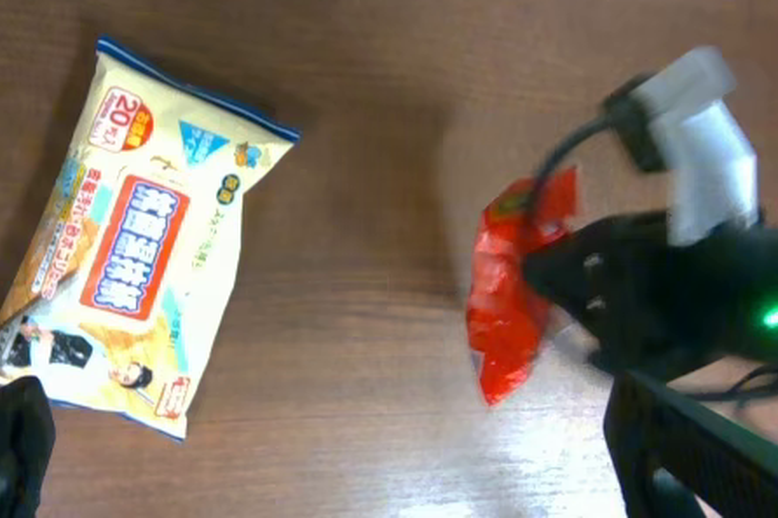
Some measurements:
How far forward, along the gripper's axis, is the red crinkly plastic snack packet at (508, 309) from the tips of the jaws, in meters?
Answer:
0.205 m ahead.
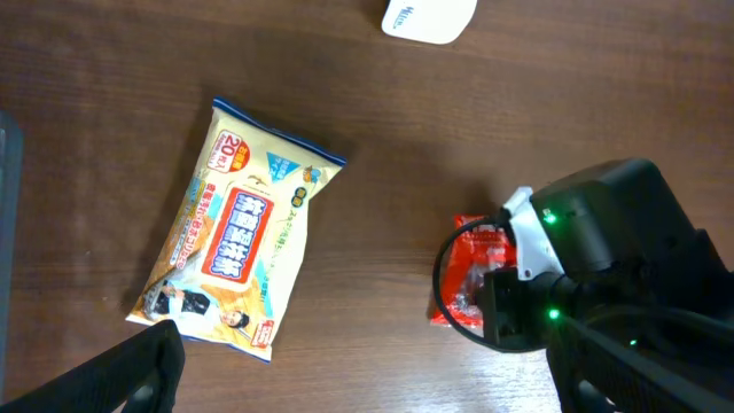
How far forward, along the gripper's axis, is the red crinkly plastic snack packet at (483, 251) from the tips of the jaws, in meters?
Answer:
0.252 m ahead.
